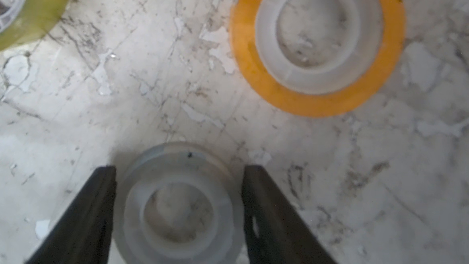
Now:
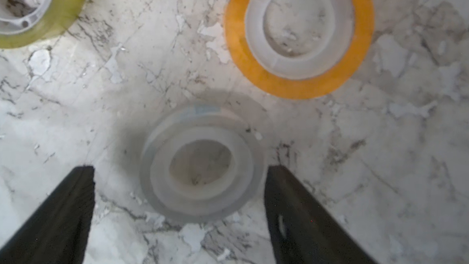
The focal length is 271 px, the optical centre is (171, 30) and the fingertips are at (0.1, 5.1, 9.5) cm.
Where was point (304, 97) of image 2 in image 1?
[321, 114]
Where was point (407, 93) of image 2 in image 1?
[437, 109]
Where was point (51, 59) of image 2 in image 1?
[29, 67]
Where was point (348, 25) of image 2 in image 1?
[376, 32]
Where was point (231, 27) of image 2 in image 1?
[238, 32]
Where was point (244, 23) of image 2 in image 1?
[254, 28]
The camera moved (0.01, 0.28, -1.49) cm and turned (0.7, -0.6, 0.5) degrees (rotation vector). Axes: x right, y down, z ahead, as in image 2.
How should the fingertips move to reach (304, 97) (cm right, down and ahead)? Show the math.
Same point in image 1: (321, 114)
Lens distortion: small
Without the rotation = (321, 114) rotated by (-0.7, 0.6, -0.5) degrees = (326, 117)
Parallax in x = 326 - 304 = 22 px
Pixels from centre = 326 - 171 = 155 px
Depth = (focal length · move right - pixels from centre · move ahead) / parallax = (271 · 0.01 - 155 · (-1.49)) / 22 = (2.71 - (-230.95)) / 22 = 233.66 / 22 = 10.6 cm
Right of the camera ≈ 5.2 cm
Down from the camera ≈ 2.4 cm
From the fingertips = (right, down, depth) - fingertips = (5.2, 2.4, 10.6) - (0.1, 5.1, 9.5) = (5.1, -2.7, 1.1) cm
Between the fingers? no
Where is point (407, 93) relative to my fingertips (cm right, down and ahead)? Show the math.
Same point in image 1: (437, 109)
Lens distortion: small
Without the rotation = (437, 109) rotated by (-0.7, 0.6, -0.5) degrees = (444, 111)
Parallax in x = 444 - 407 = 37 px
Pixels from centre = 444 - 171 = 273 px
Depth = (focal length · move right - pixels from centre · move ahead) / parallax = (271 · 0.01 - 273 · (-1.49)) / 37 = (2.71 - (-406.77)) / 37 = 409.48 / 37 = 11.1 cm
Right of the camera ≈ 9.7 cm
Down from the camera ≈ 2.4 cm
From the fingertips = (right, down, depth) - fingertips = (9.7, 2.4, 11.1) - (0.1, 5.1, 9.5) = (9.6, -2.7, 1.6) cm
Between the fingers? no
